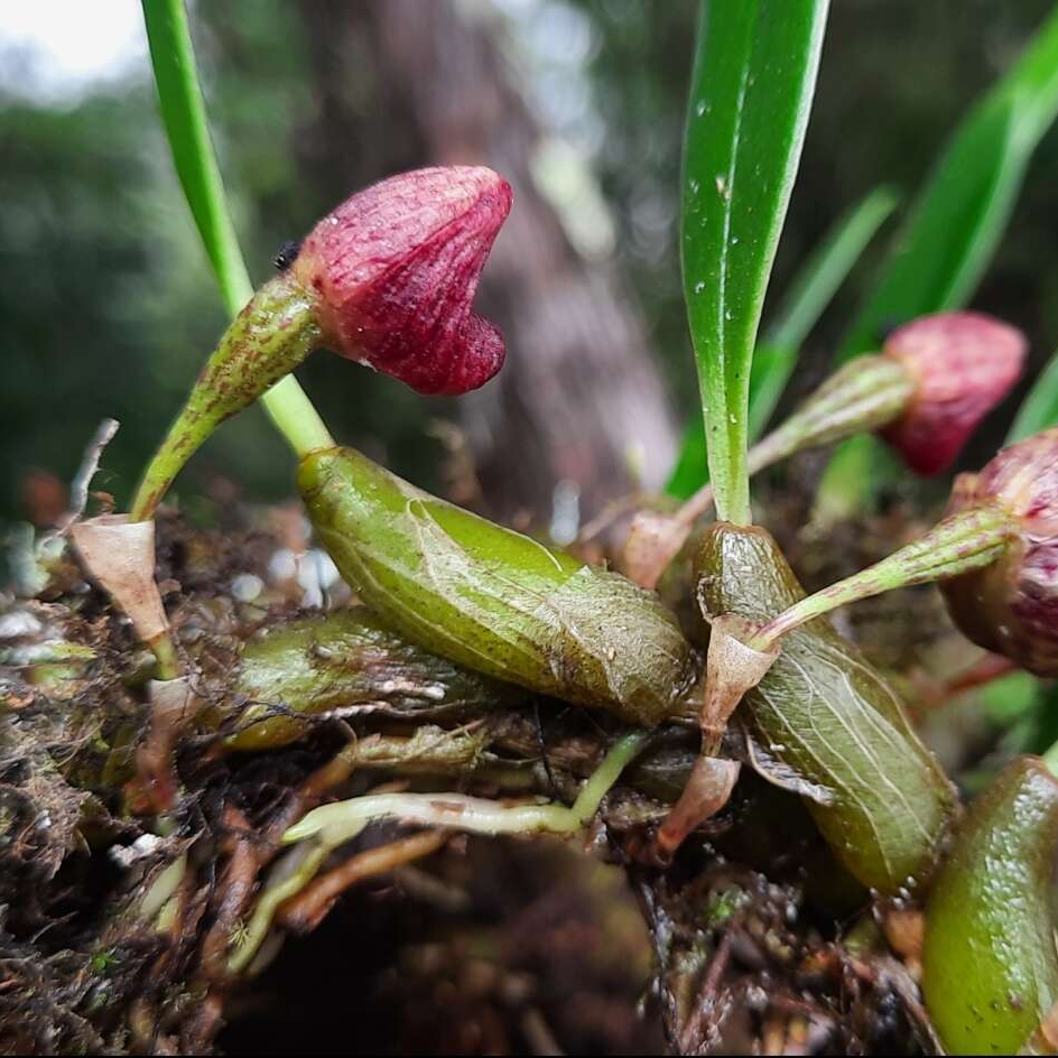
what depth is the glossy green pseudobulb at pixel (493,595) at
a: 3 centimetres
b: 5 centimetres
b
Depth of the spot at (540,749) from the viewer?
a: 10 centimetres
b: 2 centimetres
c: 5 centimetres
c
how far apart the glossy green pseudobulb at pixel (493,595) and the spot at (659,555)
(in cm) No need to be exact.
1 centimetre
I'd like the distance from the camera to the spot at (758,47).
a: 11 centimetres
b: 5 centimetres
b
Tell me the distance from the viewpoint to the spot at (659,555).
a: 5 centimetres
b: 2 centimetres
a
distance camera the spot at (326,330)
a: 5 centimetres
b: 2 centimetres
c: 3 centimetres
a
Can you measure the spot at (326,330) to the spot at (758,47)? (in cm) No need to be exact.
2 centimetres
